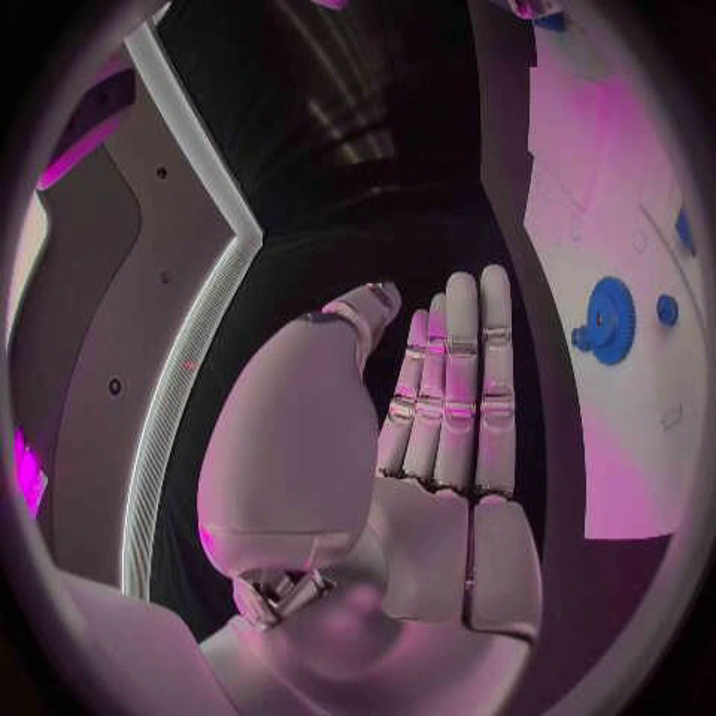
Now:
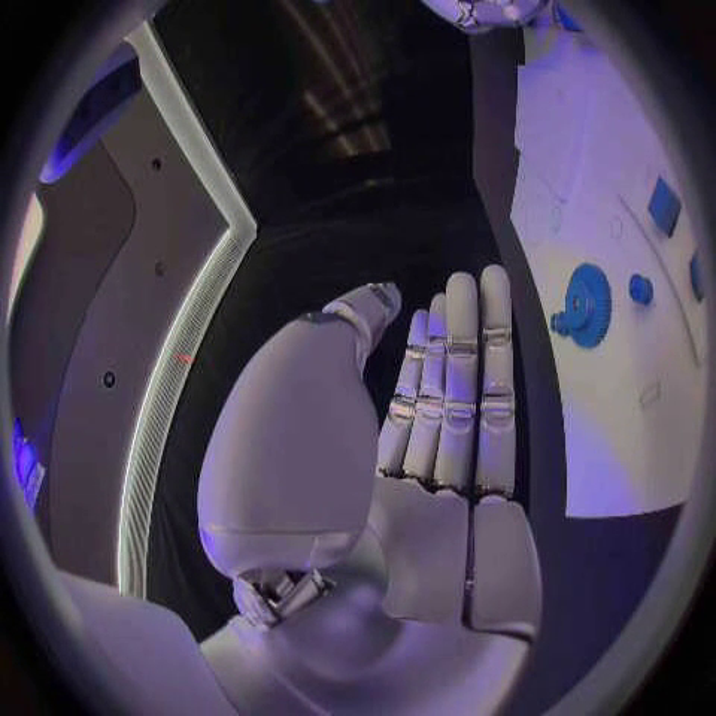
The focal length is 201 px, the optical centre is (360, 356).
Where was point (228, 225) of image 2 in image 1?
[235, 234]
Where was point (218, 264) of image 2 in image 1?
[224, 273]
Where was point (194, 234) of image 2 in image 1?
[200, 243]
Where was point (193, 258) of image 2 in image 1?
[199, 267]
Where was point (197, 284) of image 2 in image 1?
[203, 292]
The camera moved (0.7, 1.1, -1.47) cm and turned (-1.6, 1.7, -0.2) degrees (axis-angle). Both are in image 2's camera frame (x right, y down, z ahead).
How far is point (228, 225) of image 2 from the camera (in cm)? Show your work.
Same point in image 1: (235, 234)
Lens distortion: too large to triangulate
Depth by eye ≈ 132.0 cm
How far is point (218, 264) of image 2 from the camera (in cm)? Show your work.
Same point in image 1: (224, 273)
Lens distortion: too large to triangulate
Depth by eye ≈ 126.5 cm
